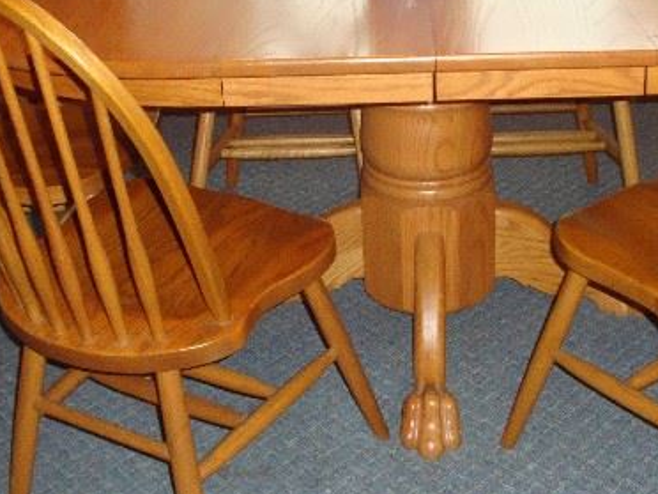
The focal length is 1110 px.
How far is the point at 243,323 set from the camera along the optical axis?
53.8 inches

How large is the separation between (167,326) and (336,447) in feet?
1.68

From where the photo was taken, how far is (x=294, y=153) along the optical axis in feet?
7.72

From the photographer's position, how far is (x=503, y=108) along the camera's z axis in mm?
2471

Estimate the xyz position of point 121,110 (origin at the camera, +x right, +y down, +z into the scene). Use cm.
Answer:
(-21, -14, 115)

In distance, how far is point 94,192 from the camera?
1795 millimetres

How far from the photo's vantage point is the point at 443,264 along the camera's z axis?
1.82m

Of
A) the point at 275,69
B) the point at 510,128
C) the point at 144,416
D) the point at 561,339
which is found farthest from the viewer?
the point at 510,128

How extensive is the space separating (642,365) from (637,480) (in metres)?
0.31

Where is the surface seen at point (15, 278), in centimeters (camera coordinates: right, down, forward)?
(-37, 4, 136)

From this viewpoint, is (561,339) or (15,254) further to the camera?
(561,339)

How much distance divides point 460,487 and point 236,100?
712 millimetres

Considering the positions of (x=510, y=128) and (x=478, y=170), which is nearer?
(x=478, y=170)

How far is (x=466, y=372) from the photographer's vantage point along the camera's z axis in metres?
1.93

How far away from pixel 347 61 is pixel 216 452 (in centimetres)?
56

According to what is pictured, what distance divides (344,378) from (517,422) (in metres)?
0.28

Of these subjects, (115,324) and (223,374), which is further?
(223,374)

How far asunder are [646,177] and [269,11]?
146cm

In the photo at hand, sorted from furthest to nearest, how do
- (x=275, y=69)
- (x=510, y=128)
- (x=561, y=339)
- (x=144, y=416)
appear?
(x=510, y=128) > (x=144, y=416) > (x=561, y=339) > (x=275, y=69)

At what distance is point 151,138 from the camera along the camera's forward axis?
1189mm

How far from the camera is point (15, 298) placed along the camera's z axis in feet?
4.72

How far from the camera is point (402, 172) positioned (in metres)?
1.82

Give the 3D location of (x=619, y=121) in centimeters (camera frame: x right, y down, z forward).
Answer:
(59, -25, 221)
